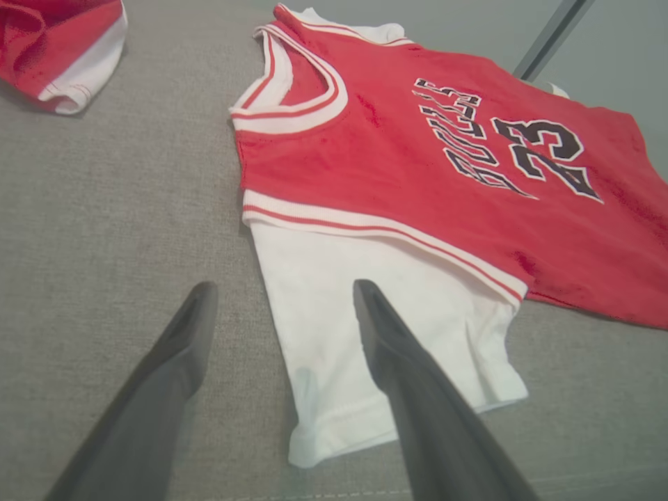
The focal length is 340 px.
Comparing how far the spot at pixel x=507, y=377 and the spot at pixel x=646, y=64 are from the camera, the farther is the spot at pixel x=646, y=64.
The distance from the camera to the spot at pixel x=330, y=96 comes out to 25 cm.
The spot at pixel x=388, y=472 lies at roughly 14 cm from the camera.
